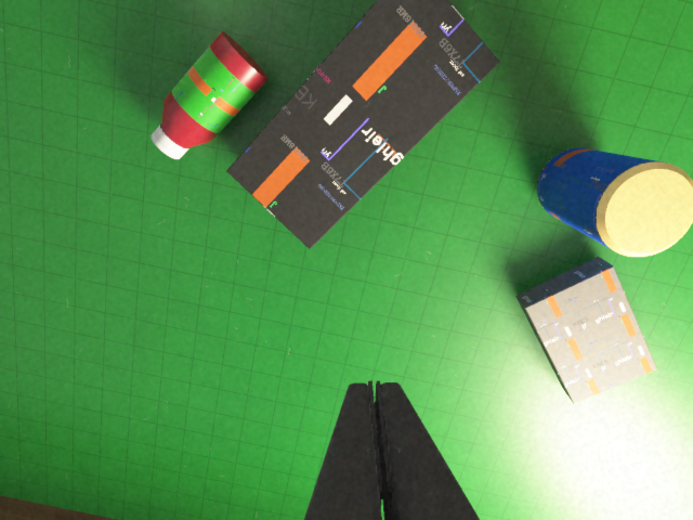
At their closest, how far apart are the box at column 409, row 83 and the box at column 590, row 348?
188 mm.

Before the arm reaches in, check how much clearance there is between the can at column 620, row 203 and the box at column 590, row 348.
46 mm.

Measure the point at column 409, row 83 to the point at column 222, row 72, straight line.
148 mm.

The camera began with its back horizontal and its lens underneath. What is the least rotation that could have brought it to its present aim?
19 degrees.

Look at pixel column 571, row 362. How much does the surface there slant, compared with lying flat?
0 degrees.

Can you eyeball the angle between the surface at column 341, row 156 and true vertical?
90 degrees.

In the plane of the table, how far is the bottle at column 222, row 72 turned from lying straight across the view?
43 degrees.

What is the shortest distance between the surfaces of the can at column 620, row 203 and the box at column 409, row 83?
102 mm.

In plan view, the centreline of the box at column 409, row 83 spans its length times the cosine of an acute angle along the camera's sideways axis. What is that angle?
45 degrees.

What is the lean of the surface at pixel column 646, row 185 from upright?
90 degrees.

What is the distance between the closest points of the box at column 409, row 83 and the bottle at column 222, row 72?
27 mm.

